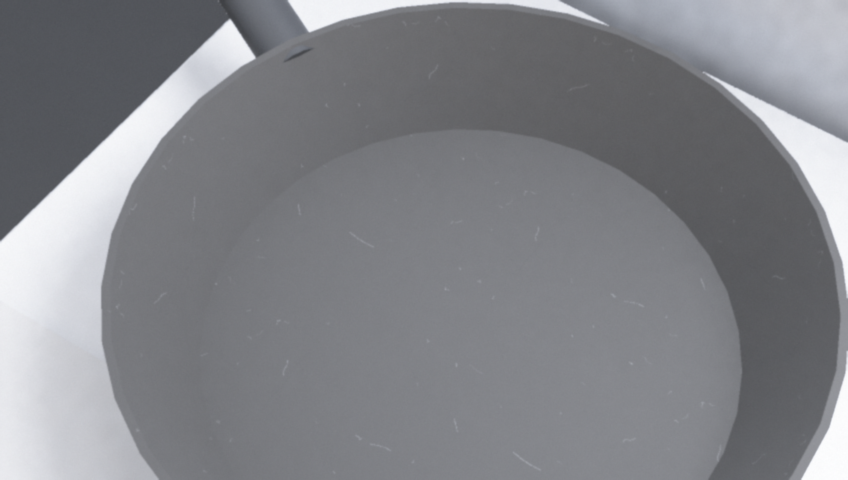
Q: What is the distance between the camera and pixel (545,350) (centimetres)?
A: Roughly 53 centimetres.
Q: How far from the camera would you say pixel (65,102) is (centimetres)?
A: 157 centimetres from the camera.
Q: Find the depth of pixel (276,371). Answer in centimetres.
A: About 52 centimetres.
Q: Estimate the real-world distance between pixel (545,350) and pixel (186,355). Answer in centimetres.
A: That's roughly 12 centimetres.
Q: What's the distance from my viewpoint to pixel (386,136) (centimetres)?
A: Somewhere near 58 centimetres.
Q: If I'm looking through this camera, how far away is pixel (454,56) (centimetres)?
A: I'd say 57 centimetres.
Q: At what distance from the camera does pixel (186,355) appear (centimetres)?
A: That's 52 centimetres.
Q: distance camera pixel (649,126)
Answer in centimetres.
A: Estimated at 56 centimetres.
